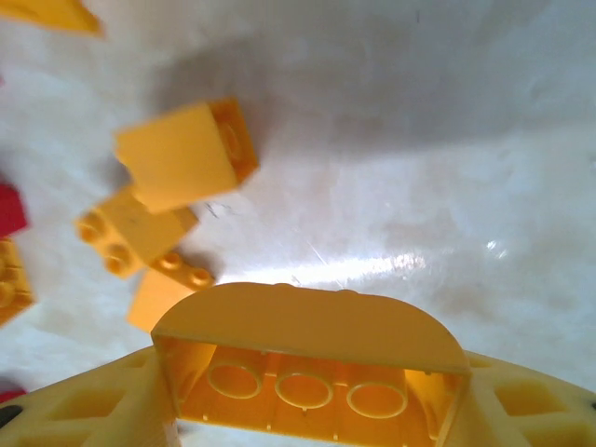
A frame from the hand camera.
Question: How far back from the lens is pixel (289,27)? (in cm)
Answer: Around 13.5 cm.

Question: Which is at less depth: pixel (248,111) or pixel (39,277)?
Answer: Pixel (248,111).

Question: What is the depth value of pixel (338,38)? (in cm)
Answer: Around 13.4 cm.

Question: The yellow brick located at (307,340) or pixel (246,220): which one is nearer the camera?
Answer: The yellow brick located at (307,340).

Question: Looking at this photo, what's the depth of pixel (97,405)? (in cm)
Answer: Around 6.7 cm.

Question: Now find how far the yellow brick located at (307,340) is from pixel (248,111). (in cm)
Answer: Around 10.6 cm.

